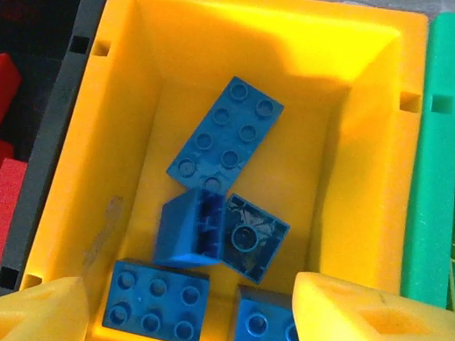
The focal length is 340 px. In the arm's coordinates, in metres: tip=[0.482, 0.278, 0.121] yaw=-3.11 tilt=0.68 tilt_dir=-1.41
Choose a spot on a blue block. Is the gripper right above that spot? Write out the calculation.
Blue block: pixel (192, 218)
Where the gripper would land: (207, 268)
Offset right in the image: about -0.004 m
Offset up in the image: about 0.023 m
Image right, in the arm's axes = (cos(yaw), sin(yaw)) = (cos(-3.11), sin(-3.11)) = (-1.000, -0.032)
Image up, in the arm's axes = (-sin(yaw), cos(yaw)) = (0.032, -1.000)
Move = offset right * image right + offset up * image up = -0.004 * (-1.000, -0.032) + 0.023 * (0.032, -1.000) = (0.005, -0.023) m
Goal = tip + move = (0.482, 0.278) + (0.005, -0.023) = (0.487, 0.255) m
Distance to move = sqrt(0.005^2 + (-0.023)^2) = 0.024 m
Lined up (within 0.02 m)? 0.024 >= 0.02, so no
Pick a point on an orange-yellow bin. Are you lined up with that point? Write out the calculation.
Orange-yellow bin: pixel (330, 169)
Where the gripper would land: (207, 268)
Offset right in the image: about 0.063 m
Offset up in the image: about 0.047 m
Image right, in the arm's axes = (cos(yaw), sin(yaw)) = (cos(-3.11), sin(-3.11)) = (-1.000, -0.032)
Image up, in the arm's axes = (-sin(yaw), cos(yaw)) = (0.032, -1.000)
Move = offset right * image right + offset up * image up = 0.063 * (-1.000, -0.032) + 0.047 * (0.032, -1.000) = (-0.061, -0.049) m
Goal = tip + move = (0.482, 0.278) + (-0.061, -0.049) = (0.421, 0.229) m
Distance to move = sqrt((-0.061)^2 + (-0.049)^2) = 0.078 m
Lined up (within 0.02 m)? 0.078 >= 0.02, so no
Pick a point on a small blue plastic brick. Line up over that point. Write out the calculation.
Small blue plastic brick: pixel (231, 131)
Where the gripper would land: (207, 268)
Offset right in the image: about 0.015 m
Offset up in the image: about 0.069 m
Image right, in the arm's axes = (cos(yaw), sin(yaw)) = (cos(-3.11), sin(-3.11)) = (-1.000, -0.032)
Image up, in the arm's axes = (-sin(yaw), cos(yaw)) = (0.032, -1.000)
Move = offset right * image right + offset up * image up = 0.015 * (-1.000, -0.032) + 0.069 * (0.032, -1.000) = (-0.013, -0.069) m
Goal = tip + move = (0.482, 0.278) + (-0.013, -0.069) = (0.469, 0.209) m
Distance to move = sqrt((-0.013)^2 + (-0.069)^2) = 0.070 m
Lined up before the move (within 0.02 m)? 0.070 >= 0.02, so no
